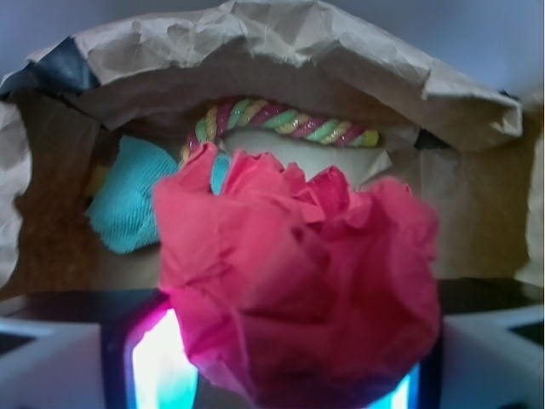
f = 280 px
Prompt: Pixel (163,148) is how far from pixel (185,36) in cm? A rough figure will do.
Response: It's about 10 cm.

Prompt: Give me the range from the camera to pixel (145,204). Use cm. A rough figure will do.
Response: 18 cm from the camera.

Prompt: Pixel (185,36) or pixel (340,149): which one is nearer the camera?
Response: It's pixel (185,36).

Prompt: Depth of pixel (88,209) from the viewer in cm? A rough figure will do.
Response: 19 cm.

Prompt: distance from camera to pixel (288,112) in cm? A rough figure will do.
Response: About 20 cm from the camera.

Prompt: How far does pixel (163,148) lie from the point of view of this shot in cm? A rough figure will do.
Response: 20 cm.

